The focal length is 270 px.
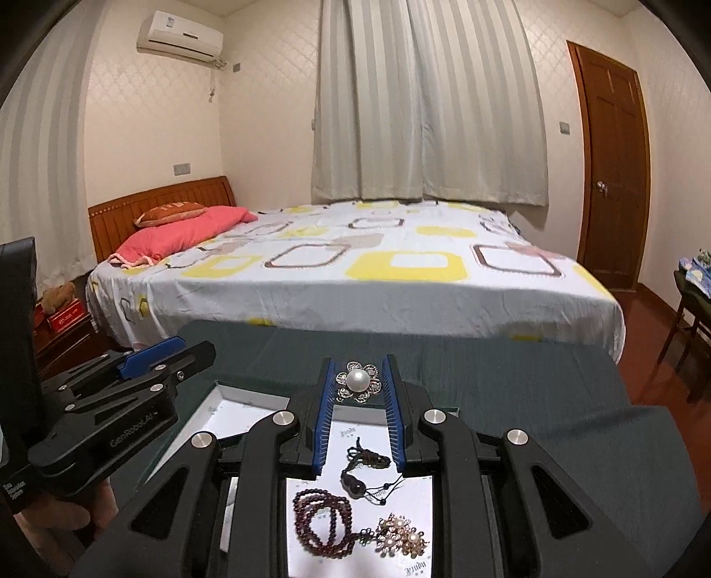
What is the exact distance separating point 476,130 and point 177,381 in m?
1.890

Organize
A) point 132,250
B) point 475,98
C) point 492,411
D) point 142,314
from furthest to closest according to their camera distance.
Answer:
point 475,98
point 132,250
point 142,314
point 492,411

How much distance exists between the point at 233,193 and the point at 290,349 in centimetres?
210.6

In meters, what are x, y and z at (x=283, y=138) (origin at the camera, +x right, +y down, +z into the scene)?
(-0.585, -1.239, 1.787)

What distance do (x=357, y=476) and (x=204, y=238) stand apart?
1.391 metres

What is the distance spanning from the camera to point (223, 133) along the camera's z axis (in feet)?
6.035

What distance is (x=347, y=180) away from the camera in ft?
5.843

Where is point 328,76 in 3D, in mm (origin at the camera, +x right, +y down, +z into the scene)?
(-217, -1555, 1435)

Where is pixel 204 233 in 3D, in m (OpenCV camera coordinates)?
(-0.826, -0.345, 1.254)

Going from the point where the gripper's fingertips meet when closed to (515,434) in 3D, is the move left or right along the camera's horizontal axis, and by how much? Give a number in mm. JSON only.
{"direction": "right", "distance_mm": 44}

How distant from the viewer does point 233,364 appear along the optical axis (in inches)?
17.90

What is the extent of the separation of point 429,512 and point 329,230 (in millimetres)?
1018

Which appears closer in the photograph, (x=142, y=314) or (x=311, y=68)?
(x=142, y=314)

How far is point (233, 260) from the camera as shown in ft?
2.655

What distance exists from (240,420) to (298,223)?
3.714ft

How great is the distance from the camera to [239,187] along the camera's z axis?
6.689 ft

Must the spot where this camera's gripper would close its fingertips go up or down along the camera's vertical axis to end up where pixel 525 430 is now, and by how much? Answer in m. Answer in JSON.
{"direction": "down", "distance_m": 0.124}

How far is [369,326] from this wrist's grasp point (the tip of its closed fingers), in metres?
0.407

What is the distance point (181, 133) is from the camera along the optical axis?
1465 mm

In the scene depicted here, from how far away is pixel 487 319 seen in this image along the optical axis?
0.473 meters

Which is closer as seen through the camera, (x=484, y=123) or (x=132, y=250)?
(x=132, y=250)

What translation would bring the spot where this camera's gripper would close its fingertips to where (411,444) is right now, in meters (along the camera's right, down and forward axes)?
(0.013, 0.004, -0.062)

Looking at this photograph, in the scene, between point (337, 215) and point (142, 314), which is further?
point (337, 215)

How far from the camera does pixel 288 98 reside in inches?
64.17

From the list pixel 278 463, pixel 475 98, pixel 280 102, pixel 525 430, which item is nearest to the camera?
pixel 278 463

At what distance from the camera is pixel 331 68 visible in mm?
1406

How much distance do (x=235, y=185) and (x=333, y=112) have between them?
105.0 centimetres
